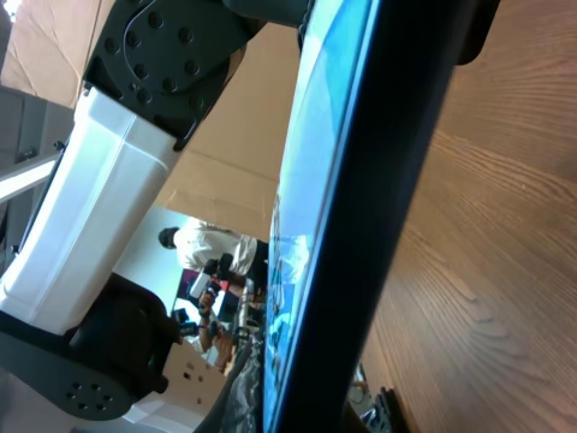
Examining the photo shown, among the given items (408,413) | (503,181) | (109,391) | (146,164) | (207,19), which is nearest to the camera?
(207,19)

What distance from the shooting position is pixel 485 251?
0.475 meters

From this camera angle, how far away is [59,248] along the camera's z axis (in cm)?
26.2

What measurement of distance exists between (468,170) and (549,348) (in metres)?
0.292

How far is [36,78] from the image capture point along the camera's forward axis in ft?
2.620

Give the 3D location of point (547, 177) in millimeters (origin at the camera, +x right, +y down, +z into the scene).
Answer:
(278, -42, 411)

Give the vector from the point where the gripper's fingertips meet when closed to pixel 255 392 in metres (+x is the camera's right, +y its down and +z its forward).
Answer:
(-0.007, -0.004, -0.028)

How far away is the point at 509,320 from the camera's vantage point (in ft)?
1.320

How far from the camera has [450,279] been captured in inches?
20.77

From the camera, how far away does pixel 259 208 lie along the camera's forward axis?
3.074 feet

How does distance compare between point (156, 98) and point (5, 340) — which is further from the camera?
point (5, 340)

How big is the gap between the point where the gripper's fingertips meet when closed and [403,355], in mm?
546

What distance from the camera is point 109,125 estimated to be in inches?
8.83

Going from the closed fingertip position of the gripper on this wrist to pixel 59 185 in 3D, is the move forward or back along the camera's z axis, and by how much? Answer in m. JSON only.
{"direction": "forward", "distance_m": 0.149}

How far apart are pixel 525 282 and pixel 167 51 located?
1.296 feet

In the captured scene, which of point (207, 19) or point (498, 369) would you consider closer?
point (207, 19)

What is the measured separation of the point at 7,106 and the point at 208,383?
4.000 m

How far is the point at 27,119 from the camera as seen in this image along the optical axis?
11.480 ft

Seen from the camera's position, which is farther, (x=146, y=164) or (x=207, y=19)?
(x=146, y=164)

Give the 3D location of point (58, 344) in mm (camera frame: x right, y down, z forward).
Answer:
(-177, 98, 301)

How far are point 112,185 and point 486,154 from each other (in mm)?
488

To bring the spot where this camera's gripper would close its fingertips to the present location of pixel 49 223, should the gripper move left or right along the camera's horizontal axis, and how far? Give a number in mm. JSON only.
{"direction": "left", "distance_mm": 156}

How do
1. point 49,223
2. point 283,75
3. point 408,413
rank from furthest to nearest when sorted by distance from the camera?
point 283,75 > point 408,413 > point 49,223

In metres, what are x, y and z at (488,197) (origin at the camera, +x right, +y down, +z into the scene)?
(0.260, -0.024, 0.500)

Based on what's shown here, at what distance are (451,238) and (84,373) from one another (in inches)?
18.67

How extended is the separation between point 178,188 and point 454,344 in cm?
68.1

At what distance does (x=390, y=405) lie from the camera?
22.03 inches
